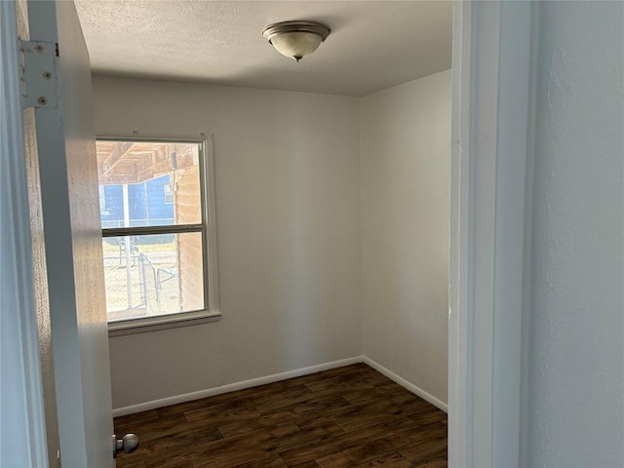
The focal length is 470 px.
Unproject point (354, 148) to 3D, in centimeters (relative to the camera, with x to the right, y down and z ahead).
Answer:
(36, -73, 406)

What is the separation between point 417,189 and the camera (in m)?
3.45

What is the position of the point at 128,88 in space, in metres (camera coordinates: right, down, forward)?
(-1.25, -0.99, 3.22)

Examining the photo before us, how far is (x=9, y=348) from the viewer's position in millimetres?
667

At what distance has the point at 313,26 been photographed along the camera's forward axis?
7.09ft

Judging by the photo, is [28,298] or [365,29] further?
[365,29]

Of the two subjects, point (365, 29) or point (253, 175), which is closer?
point (365, 29)

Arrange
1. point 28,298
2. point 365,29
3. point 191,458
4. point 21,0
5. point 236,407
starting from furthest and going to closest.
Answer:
1. point 236,407
2. point 191,458
3. point 365,29
4. point 21,0
5. point 28,298

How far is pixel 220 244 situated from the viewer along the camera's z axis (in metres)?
3.61

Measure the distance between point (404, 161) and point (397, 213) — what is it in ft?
1.32

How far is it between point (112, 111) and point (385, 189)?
209 centimetres

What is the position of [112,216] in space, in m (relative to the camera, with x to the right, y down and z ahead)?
(-1.38, -0.12, 3.28)

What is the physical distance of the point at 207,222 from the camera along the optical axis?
3.55m

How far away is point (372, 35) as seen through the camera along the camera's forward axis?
2.36 meters

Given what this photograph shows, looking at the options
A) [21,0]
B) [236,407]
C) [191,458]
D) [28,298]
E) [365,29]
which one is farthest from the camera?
[236,407]

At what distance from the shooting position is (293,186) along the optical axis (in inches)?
151

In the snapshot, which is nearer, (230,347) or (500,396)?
(500,396)

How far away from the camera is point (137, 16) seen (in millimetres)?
2033

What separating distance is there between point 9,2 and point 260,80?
9.17 feet

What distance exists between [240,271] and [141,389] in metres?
1.11

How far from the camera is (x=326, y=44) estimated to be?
8.19 ft

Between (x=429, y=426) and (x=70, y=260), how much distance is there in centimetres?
296

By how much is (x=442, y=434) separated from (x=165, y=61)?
288cm
